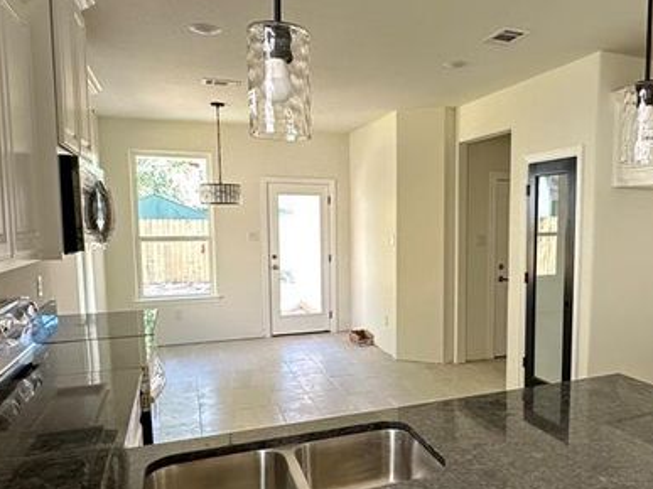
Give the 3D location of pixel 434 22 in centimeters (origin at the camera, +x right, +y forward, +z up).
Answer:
(64, 331, 126)

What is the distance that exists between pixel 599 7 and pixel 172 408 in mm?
4172

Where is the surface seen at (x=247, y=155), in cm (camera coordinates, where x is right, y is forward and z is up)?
(-88, 738, 105)

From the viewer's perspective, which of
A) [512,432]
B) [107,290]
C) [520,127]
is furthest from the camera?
[107,290]

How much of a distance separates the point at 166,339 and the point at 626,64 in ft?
19.0

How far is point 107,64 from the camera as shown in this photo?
4.69 meters

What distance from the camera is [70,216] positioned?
94.2 inches

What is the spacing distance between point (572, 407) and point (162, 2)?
112 inches

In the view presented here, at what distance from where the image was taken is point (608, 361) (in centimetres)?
368

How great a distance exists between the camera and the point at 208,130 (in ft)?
24.0

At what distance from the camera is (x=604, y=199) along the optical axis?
144 inches

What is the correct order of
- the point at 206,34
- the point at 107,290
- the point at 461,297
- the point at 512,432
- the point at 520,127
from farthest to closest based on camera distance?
the point at 107,290 > the point at 461,297 > the point at 520,127 > the point at 206,34 > the point at 512,432

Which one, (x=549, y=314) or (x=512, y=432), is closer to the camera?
(x=512, y=432)

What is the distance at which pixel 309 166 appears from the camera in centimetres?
758

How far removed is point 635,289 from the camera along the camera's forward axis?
12.2 ft

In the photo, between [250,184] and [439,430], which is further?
[250,184]

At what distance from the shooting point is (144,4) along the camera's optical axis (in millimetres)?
3326

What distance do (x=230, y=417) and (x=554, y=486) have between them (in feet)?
12.0

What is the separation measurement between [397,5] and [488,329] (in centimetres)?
388

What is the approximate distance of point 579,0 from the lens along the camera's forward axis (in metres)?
2.83

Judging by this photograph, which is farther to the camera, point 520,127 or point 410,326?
point 410,326

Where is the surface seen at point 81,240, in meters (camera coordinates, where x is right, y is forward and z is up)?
(-0.90, 2.44, 0.01)

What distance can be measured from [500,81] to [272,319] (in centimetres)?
425
